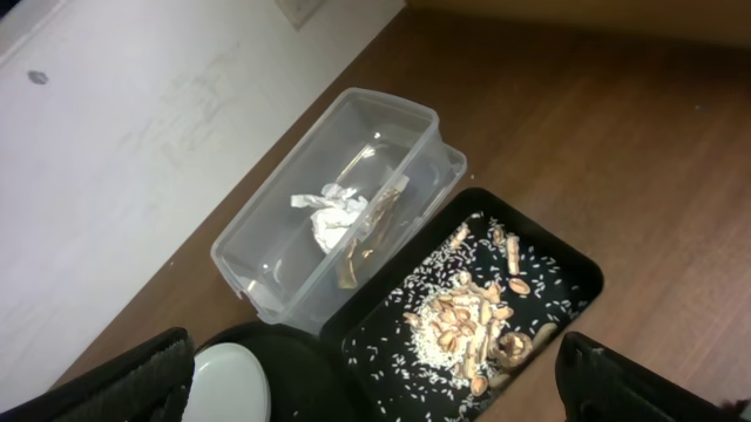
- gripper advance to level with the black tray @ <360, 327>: 11.7in
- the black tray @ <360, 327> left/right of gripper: left
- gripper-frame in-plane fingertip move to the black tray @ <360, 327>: 0.6in to the left and 10.1in down
